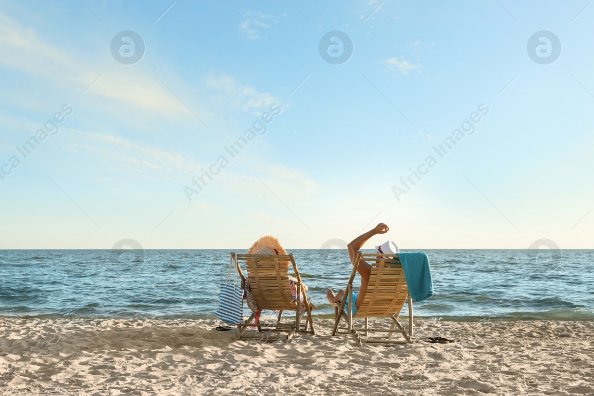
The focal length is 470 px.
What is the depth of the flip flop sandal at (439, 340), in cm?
623.0
